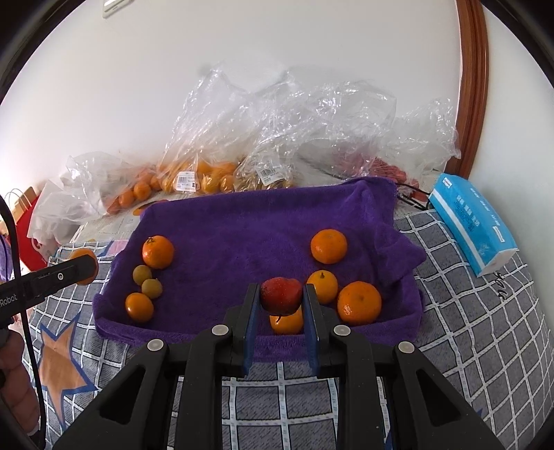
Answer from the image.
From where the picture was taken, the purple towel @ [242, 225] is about 28.8 centimeters away.
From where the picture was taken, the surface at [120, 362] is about 15.1 centimeters away.
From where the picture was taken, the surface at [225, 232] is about 28.1 centimeters away.
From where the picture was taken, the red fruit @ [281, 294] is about 10.8 centimeters away.
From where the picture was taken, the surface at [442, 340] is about 14.4 centimeters away.
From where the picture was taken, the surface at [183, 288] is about 22.0 centimeters away.
